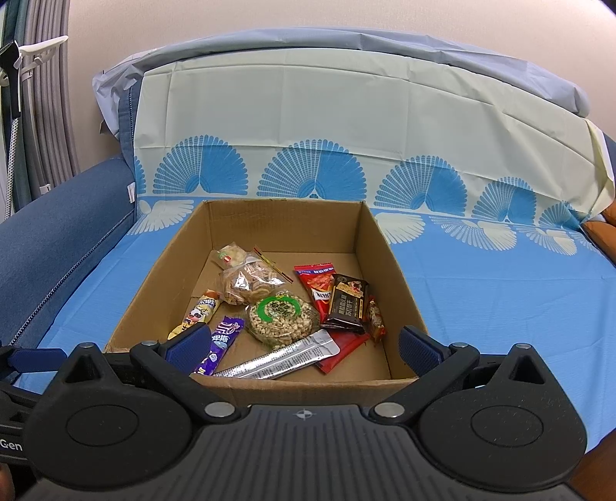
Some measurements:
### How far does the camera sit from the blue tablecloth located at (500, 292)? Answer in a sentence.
In this image, the depth of the blue tablecloth located at (500, 292) is roughly 46.9cm.

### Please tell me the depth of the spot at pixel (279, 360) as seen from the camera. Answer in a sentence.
The depth of the spot at pixel (279, 360) is 31.1cm.

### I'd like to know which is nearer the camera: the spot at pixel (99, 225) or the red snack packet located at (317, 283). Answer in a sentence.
Between the spot at pixel (99, 225) and the red snack packet located at (317, 283), the one closer to the camera is the red snack packet located at (317, 283).

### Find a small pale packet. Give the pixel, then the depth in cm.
(231, 254), 46.4cm

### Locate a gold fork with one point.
This image doesn't seem to have a gold fork in it.

